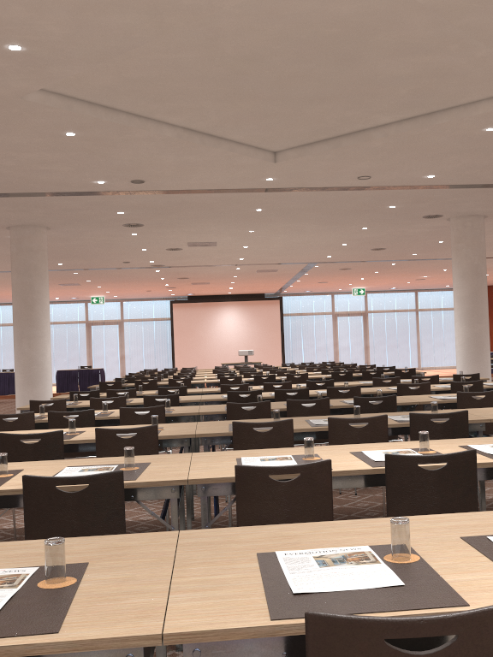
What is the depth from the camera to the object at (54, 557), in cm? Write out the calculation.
Edge pixels: (54, 537), (55, 583)
Real span parallel to the image plane ≈ 12.6 cm
Span in the image = sqrt((55 - 54)^2 + (583 - 537)^2) = 46 px
Focal length ≈ 760 px
Distance from the camera = focal length * real span / span in the image = 760 * 12.6 / 46 = 208.2 cm
